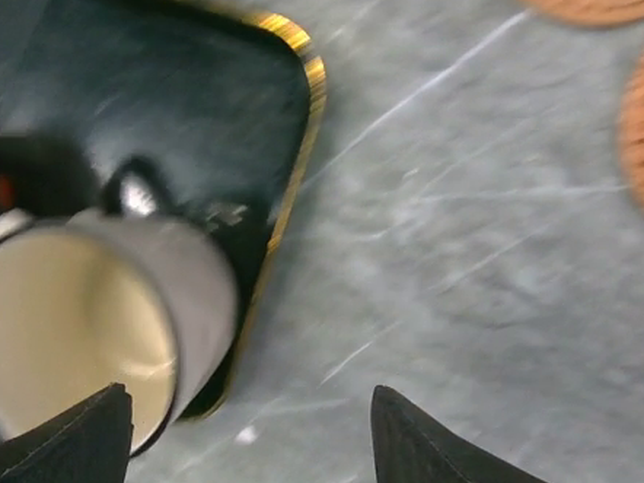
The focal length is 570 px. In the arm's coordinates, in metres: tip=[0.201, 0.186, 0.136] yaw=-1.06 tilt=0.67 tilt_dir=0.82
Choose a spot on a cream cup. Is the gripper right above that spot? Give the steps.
Cream cup: pixel (86, 330)
Spot straight below the gripper: (324, 304)
Offset right in the picture ≈ -0.103 m
Offset up in the picture ≈ -0.010 m
Picture right, in the arm's axes = (cos(yaw), sin(yaw)) = (cos(-1.06), sin(-1.06)) = (0.489, -0.872)
Picture up, in the arm's axes = (-sin(yaw), cos(yaw)) = (0.872, 0.489)
Move = offset right * picture right + offset up * picture up = -0.103 * (0.489, -0.872) + (-0.010) * (0.872, 0.489) = (-0.059, 0.085) m
Target = tip + move = (0.201, 0.186) + (-0.059, 0.085) = (0.142, 0.271) m
Distance to move = sqrt((-0.059)^2 + 0.085^2) = 0.103 m
Lined up (within 0.02 m)? 0.103 >= 0.02, so no
